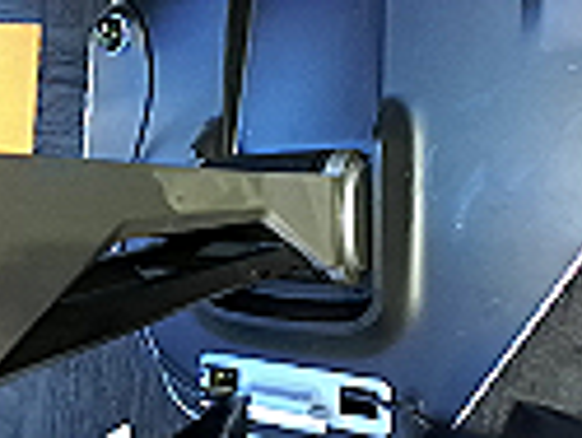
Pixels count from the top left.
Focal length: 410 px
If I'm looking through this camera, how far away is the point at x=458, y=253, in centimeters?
38.0
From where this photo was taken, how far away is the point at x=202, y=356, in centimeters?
49.8
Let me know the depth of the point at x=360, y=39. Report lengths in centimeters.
47.2
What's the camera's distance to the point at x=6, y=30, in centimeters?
104.2
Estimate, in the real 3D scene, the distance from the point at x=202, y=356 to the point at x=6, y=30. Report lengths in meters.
1.028
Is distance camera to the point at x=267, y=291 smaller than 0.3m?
no
